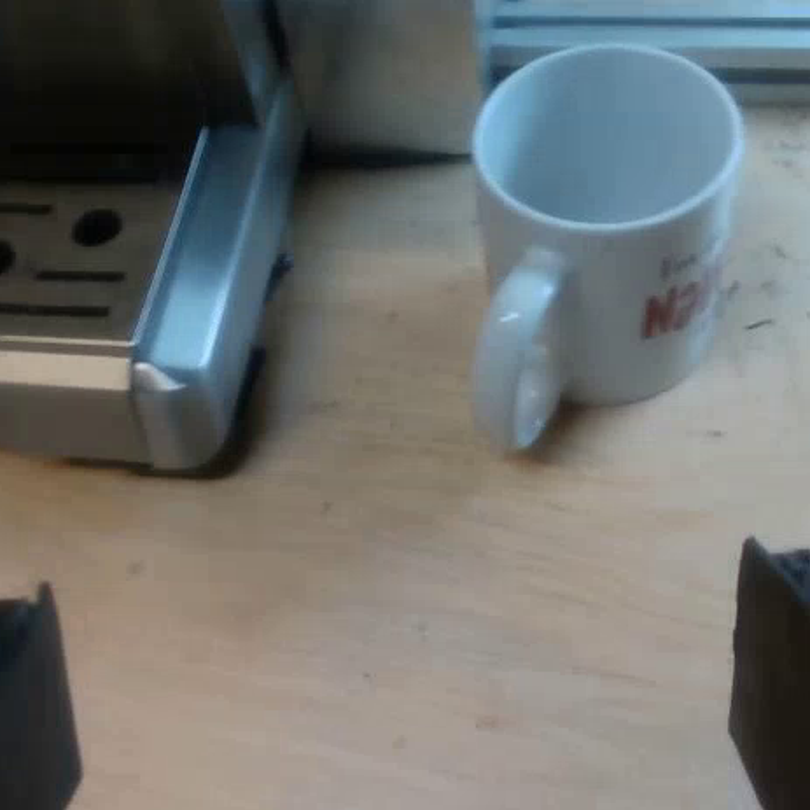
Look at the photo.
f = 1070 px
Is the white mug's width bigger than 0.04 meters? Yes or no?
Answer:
Yes
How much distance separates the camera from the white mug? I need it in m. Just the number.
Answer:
0.308
